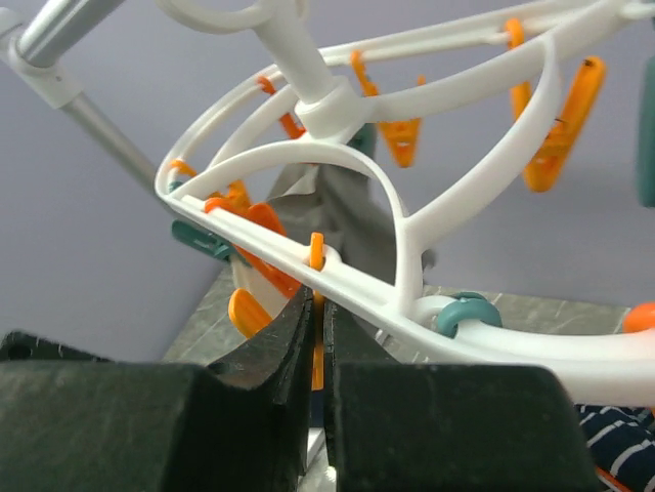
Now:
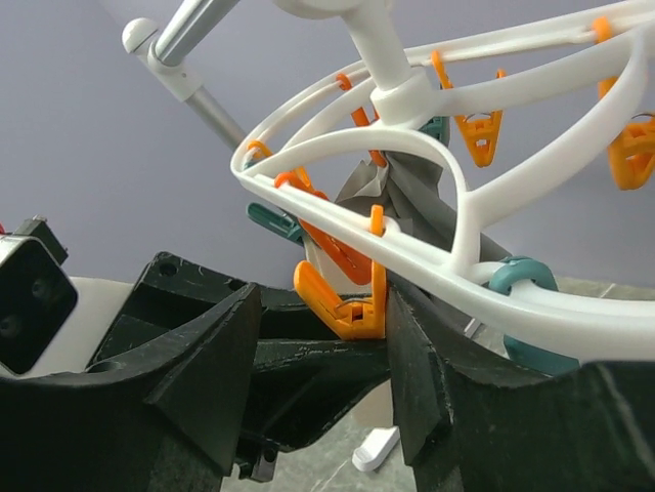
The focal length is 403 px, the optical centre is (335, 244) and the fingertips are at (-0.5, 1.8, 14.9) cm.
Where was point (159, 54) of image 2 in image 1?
[23, 53]
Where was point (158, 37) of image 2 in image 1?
[21, 32]
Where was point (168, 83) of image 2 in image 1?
[37, 86]
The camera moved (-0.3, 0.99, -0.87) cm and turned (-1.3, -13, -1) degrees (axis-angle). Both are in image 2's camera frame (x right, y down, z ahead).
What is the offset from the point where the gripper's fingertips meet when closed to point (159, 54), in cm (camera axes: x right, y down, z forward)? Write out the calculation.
In image 1: (23, 53)
Lens distortion: small
Corrected for the turn = (23, 53) rotated by (1.3, 13, 1) degrees = (150, 63)
Parallax in x = 150 − 159 = -9 px, too small to triangulate
Estimated depth ≈ 28.4 cm
Right of the camera ≈ -12.6 cm
Down from the camera ≈ -13.5 cm
From the fingertips = (right, down, depth) − fingertips = (-12.6, -13.5, 28.4) − (-0.5, 1.8, 14.9) = (-12.1, -15.3, 13.5) cm
Between the fingers? no
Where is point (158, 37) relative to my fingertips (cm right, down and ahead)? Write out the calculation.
In image 1: (21, 32)
Lens distortion: small
Corrected for the turn = (21, 32) rotated by (1.3, 13, 1) degrees = (148, 45)
Parallax in x = 148 − 158 = -10 px
Pixels from centre = 148 − 335 = -187 px
Depth = (focal length × move right − pixels from centre × move ahead) ÷ parallax = (403 × (-0.3) − (-187) × (-0.87)) ÷ (-10) = (-120.9 − 162.69) ÷ (-10) = -283.59 ÷ (-10) = 28.4 cm
Right of the camera ≈ -12.7 cm
Down from the camera ≈ -14.7 cm
From the fingertips = (right, down, depth) − fingertips = (-12.7, -14.7, 28.4) − (-0.5, 1.8, 14.9) = (-12.2, -16.5, 13.5) cm
Between the fingers? no
